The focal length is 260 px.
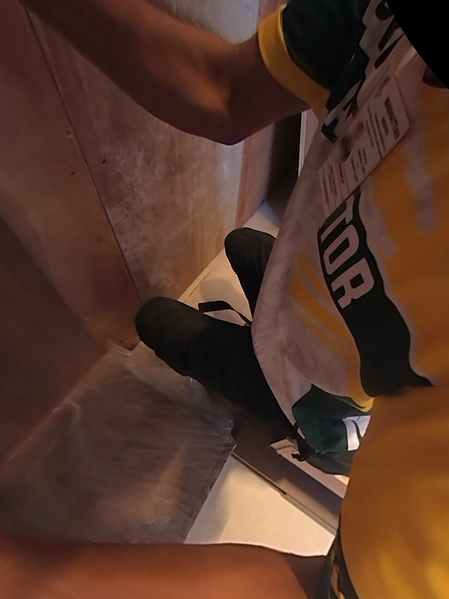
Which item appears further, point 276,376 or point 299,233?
point 276,376

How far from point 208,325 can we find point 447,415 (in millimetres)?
449

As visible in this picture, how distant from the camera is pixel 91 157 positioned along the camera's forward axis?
0.465 meters

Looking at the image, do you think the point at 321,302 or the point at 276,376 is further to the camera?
the point at 276,376

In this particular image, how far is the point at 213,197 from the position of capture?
92.1cm

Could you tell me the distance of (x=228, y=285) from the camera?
1107mm

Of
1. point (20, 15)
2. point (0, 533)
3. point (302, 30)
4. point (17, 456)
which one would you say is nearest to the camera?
point (0, 533)

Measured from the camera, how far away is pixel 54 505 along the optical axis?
53.5 cm

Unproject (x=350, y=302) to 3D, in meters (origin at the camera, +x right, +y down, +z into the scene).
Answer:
(0.095, 0.002, 0.195)

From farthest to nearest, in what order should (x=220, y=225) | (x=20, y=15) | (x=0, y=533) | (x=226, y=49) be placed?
(x=220, y=225), (x=20, y=15), (x=226, y=49), (x=0, y=533)

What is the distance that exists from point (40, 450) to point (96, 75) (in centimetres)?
73.8

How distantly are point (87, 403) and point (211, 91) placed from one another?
685 mm

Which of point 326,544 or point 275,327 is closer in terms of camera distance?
point 275,327

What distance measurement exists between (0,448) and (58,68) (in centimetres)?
70.3

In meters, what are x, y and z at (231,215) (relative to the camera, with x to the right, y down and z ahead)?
(0.032, -0.359, 1.110)

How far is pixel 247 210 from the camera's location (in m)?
1.264

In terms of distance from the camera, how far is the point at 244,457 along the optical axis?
2.313 ft

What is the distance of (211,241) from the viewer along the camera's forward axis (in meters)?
1.087

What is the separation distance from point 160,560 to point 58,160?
51.5 centimetres

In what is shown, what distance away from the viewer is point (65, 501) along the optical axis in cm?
54.0

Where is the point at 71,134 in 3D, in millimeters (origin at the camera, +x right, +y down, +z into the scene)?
(-248, -267, 418)

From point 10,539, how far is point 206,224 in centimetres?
92.2

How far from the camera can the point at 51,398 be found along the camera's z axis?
614 mm
